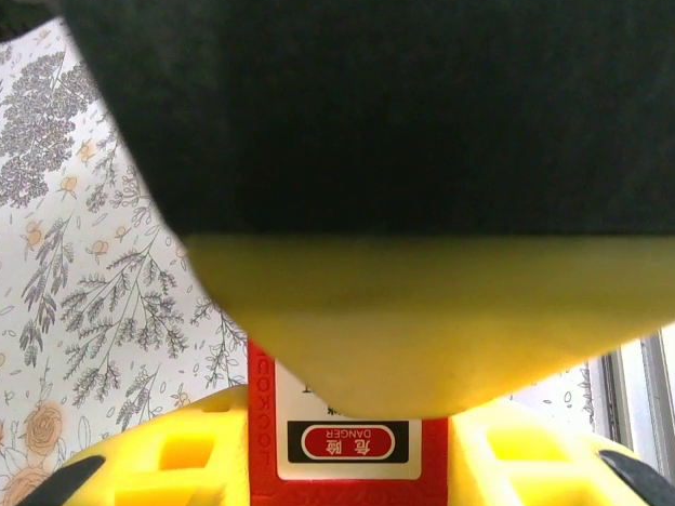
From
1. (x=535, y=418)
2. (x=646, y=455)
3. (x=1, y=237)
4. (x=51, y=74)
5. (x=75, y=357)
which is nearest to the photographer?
(x=535, y=418)

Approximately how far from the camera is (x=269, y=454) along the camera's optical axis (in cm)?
7.3

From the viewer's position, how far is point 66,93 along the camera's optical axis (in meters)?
0.362

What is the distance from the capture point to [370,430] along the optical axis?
0.237ft

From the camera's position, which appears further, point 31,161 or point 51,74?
point 51,74

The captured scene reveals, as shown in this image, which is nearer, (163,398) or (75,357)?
(163,398)

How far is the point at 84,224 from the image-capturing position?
0.309 m

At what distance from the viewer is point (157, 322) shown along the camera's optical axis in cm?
26.8

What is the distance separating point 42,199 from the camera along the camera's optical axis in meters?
0.328

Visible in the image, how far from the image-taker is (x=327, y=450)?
0.065 metres

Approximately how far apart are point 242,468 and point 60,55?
0.450 metres

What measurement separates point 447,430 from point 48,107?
0.425 metres

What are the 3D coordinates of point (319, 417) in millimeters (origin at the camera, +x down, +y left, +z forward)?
(29, 3, 74)

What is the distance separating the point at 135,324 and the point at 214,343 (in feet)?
0.194

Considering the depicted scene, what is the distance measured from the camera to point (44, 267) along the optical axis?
0.306m

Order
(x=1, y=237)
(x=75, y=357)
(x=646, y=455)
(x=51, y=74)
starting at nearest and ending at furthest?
1. (x=646, y=455)
2. (x=75, y=357)
3. (x=1, y=237)
4. (x=51, y=74)

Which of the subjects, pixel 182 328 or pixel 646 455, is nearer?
pixel 646 455

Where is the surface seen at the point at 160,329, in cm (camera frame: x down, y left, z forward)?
(4.8, 11.2, 26.6)

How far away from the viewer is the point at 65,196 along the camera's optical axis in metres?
0.324

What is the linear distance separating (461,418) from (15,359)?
1.061 feet

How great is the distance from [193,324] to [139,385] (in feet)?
0.159

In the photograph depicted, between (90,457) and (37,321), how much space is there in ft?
0.935

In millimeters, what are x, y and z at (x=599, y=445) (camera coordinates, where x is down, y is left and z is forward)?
(29, -39, 62)
